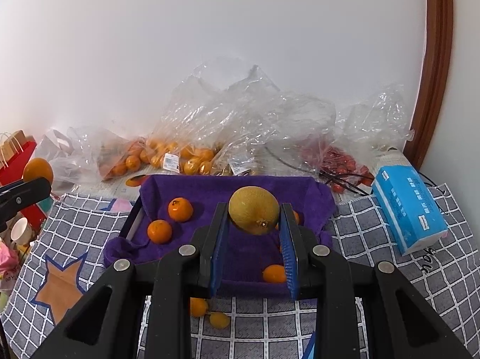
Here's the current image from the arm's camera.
Would a gripper starting at the right edge of the image have more or less risk of hitting the blue tissue pack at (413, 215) than one at the left edge?
Answer: more
Between the yellow-brown round fruit at (253, 207) and the blue tissue pack, which has the smaller pixel column number, counting from the image's left edge: the blue tissue pack or the yellow-brown round fruit at (253, 207)?
Answer: the yellow-brown round fruit
Suppose a radar at the camera lens pinged once. Would the echo off the blue tissue pack arrive before the echo off the yellow-brown round fruit at (253, 207)?
Answer: no
